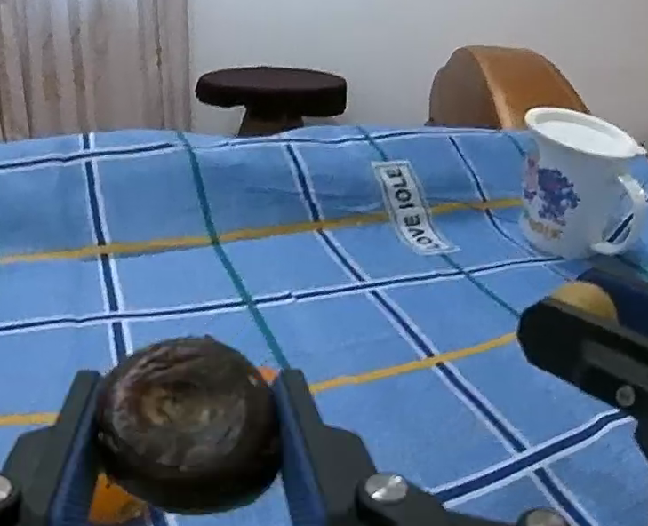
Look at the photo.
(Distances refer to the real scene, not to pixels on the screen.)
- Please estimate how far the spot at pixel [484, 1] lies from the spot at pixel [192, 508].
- approximately 2.610 m
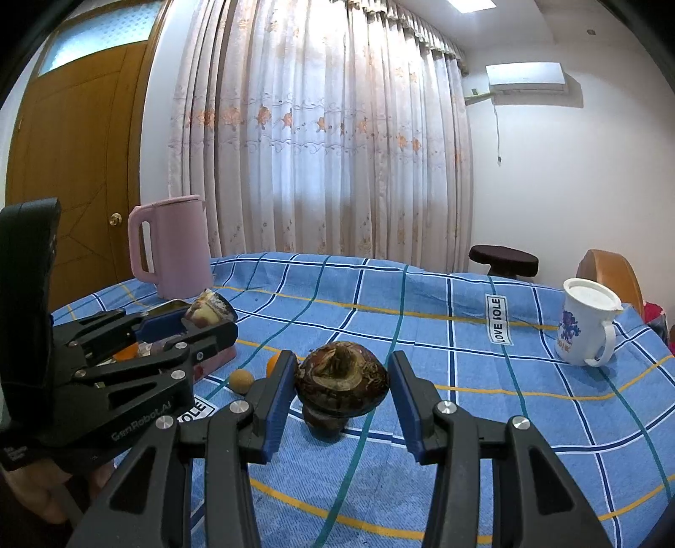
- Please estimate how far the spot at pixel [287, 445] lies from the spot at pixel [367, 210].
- approximately 1.427 m
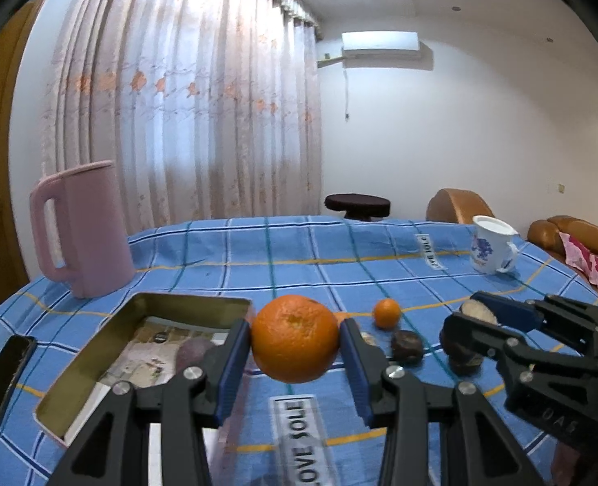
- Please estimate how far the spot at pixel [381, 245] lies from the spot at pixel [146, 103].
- approximately 1.119 m
